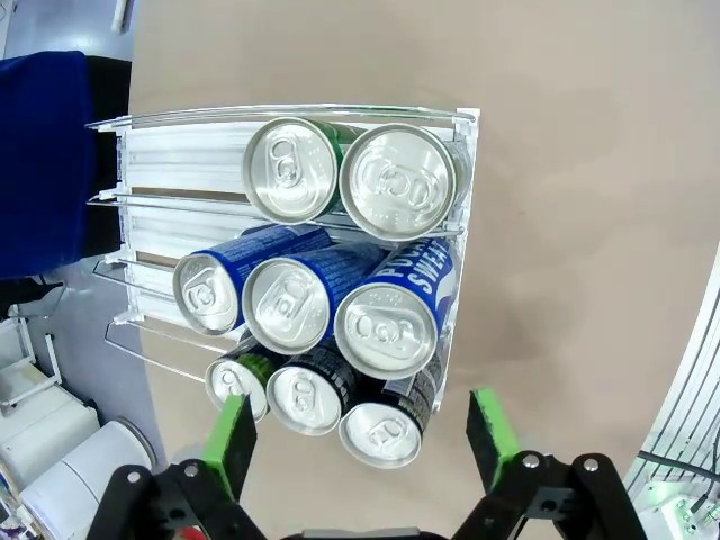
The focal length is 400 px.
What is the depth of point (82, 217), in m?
0.49
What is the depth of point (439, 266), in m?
0.24
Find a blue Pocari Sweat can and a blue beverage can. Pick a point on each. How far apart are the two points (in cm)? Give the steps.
Blue Pocari Sweat can: at (294, 293), depth ≈ 20.3 cm
Blue beverage can: at (390, 320), depth ≈ 19.3 cm
Offset across the image ≈ 5.0 cm
Depth offset = 20.3 - 19.3 = 1.0 cm
Total distance = √(offset across the image² + depth offset²) = √(5.0² + 1.0²) = 5.1 cm
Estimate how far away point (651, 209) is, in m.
0.26
